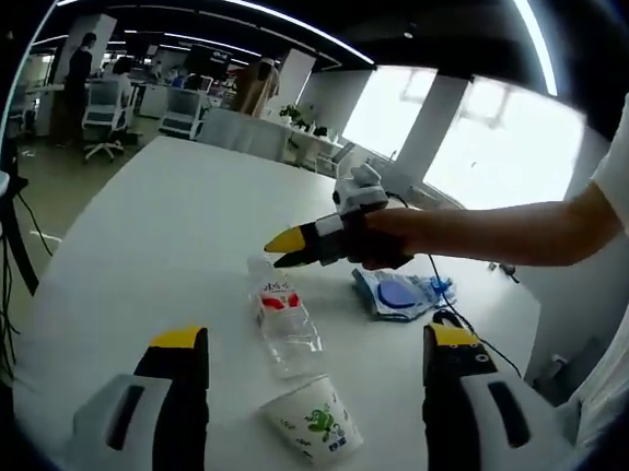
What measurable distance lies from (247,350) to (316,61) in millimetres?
6819

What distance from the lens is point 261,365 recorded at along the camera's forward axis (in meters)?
0.23

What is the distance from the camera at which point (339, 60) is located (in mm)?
4417

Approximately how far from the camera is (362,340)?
322 millimetres

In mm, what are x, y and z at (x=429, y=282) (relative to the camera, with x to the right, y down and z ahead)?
(283, 118, 509)

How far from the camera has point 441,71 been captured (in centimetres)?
244.3

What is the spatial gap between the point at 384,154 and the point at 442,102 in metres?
1.32

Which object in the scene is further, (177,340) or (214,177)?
(214,177)

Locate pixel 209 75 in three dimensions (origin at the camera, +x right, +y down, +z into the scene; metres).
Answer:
(-1.445, -2.165, 2.338)

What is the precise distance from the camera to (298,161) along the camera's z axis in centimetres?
403.8

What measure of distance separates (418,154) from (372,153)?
0.96 meters

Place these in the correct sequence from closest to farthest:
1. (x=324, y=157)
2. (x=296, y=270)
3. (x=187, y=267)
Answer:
(x=187, y=267), (x=296, y=270), (x=324, y=157)

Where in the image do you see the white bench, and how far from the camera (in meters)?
(146, 231), 0.313 meters

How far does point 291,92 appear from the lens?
5033mm

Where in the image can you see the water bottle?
(286, 321)

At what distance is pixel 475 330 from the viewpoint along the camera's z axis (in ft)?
1.50

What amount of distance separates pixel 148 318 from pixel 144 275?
0.07m

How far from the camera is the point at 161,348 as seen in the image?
0.246 feet

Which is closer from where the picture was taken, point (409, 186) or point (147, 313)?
point (147, 313)
